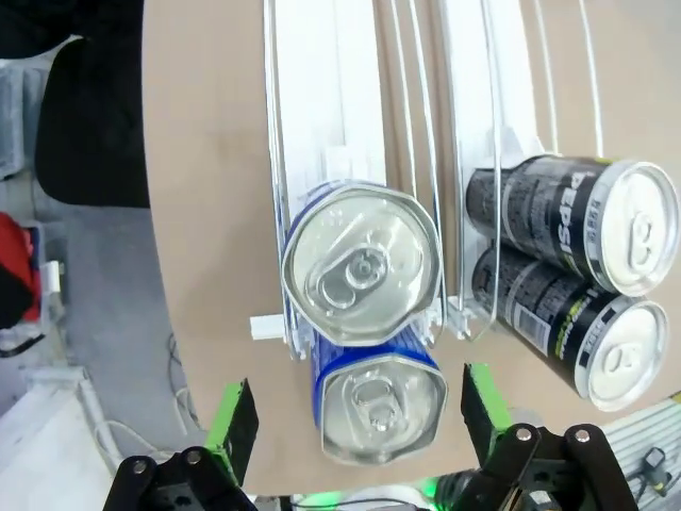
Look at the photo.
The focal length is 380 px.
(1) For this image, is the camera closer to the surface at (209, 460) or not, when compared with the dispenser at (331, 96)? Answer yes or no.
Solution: Yes
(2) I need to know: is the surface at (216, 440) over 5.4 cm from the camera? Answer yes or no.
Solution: Yes
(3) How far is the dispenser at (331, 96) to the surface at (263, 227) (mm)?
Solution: 98 mm
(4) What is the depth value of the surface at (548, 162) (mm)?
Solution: 172 mm
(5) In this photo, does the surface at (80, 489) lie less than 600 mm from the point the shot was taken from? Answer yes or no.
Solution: No
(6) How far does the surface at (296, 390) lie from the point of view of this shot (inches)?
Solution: 11.3 in
